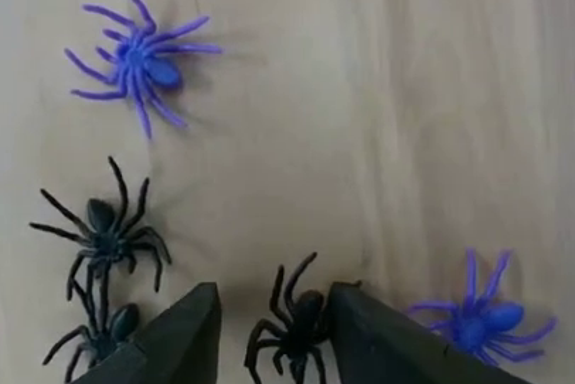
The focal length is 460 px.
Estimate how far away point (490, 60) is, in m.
0.089
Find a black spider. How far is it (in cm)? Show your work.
Location: (291, 339)
Edge pixels: (252, 330), (327, 334)
Apparent span = sqrt((327 - 252)**2 + (334 - 330)**2) = 75 px
True span ~ 1.6 cm
Depth = focal length * true span / apparent span = 460 * 1.6 / 75 = 9.8 cm
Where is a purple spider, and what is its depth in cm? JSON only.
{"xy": [143, 55], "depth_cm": 9.3}
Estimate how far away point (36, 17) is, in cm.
9.5
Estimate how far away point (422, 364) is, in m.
0.068
